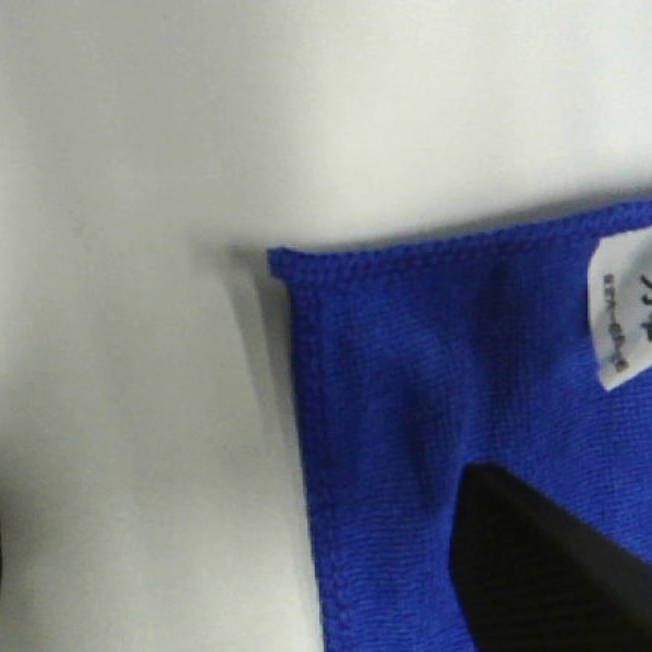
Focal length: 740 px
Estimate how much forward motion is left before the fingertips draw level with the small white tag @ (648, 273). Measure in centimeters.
2.6 cm.
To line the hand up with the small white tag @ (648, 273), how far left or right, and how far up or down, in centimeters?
7.6 cm to the right and 3.4 cm up.
